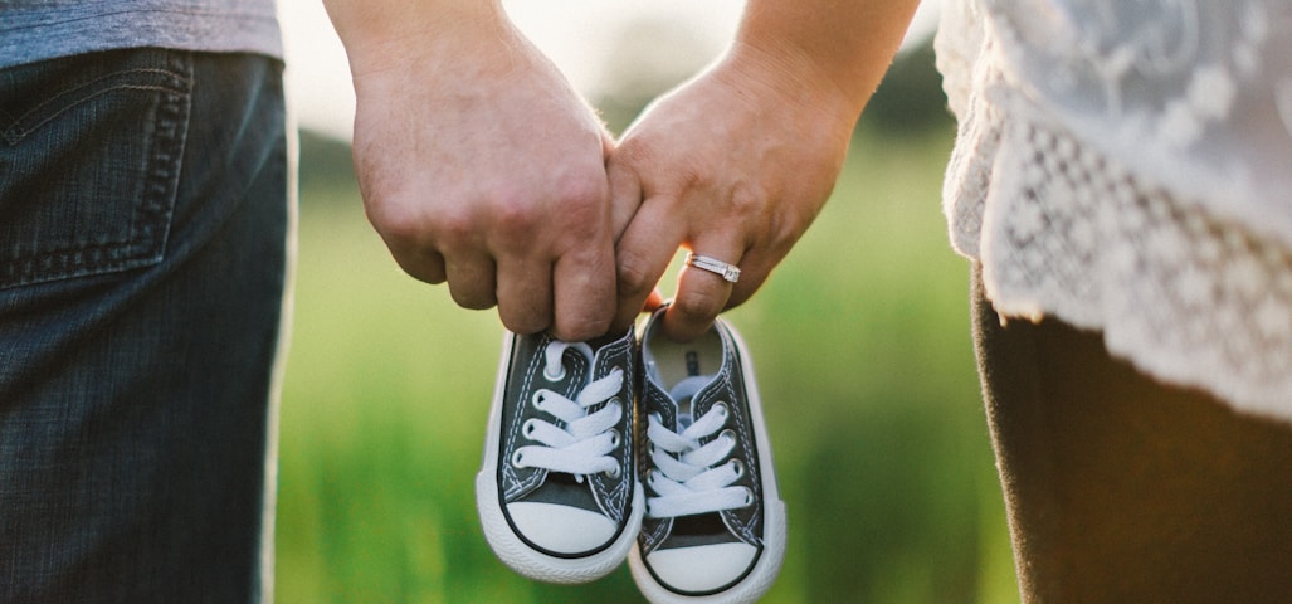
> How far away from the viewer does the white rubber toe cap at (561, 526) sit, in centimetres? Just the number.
40
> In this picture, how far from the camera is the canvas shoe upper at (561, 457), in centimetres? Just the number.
42
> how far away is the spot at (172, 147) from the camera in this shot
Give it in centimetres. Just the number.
42
